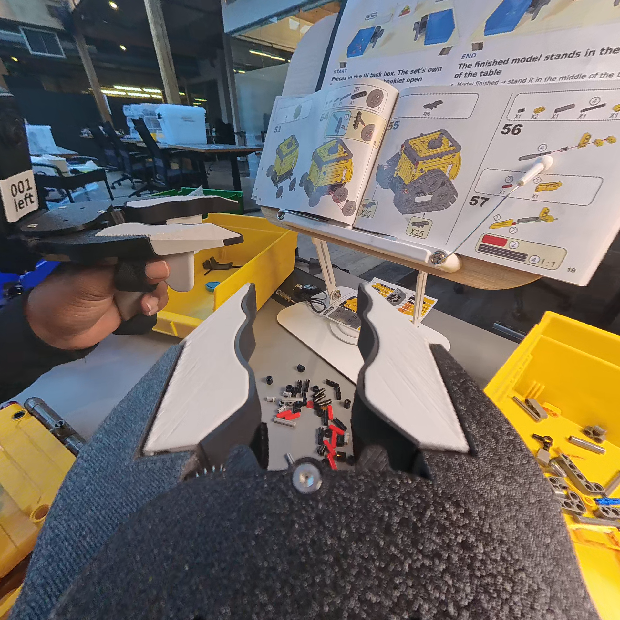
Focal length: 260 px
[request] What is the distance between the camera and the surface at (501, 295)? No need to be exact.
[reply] 182 centimeters
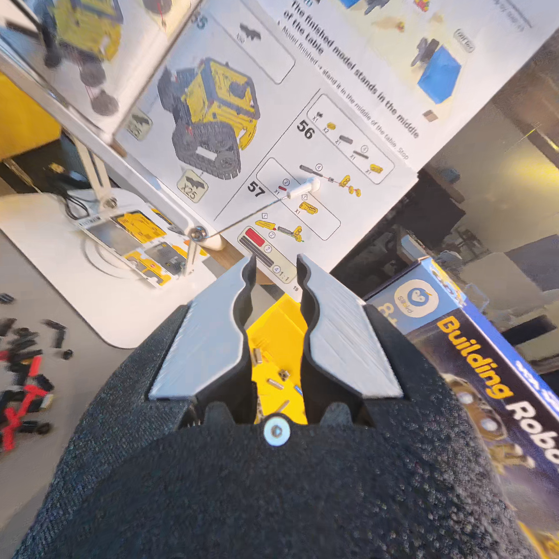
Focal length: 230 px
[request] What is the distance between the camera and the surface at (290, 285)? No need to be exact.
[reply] 18 centimeters
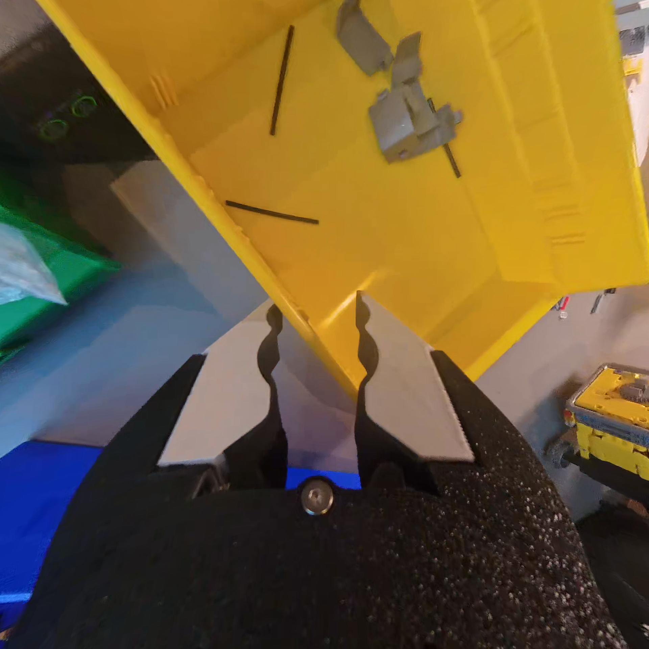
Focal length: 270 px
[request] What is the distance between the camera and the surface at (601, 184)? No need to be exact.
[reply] 17 centimeters
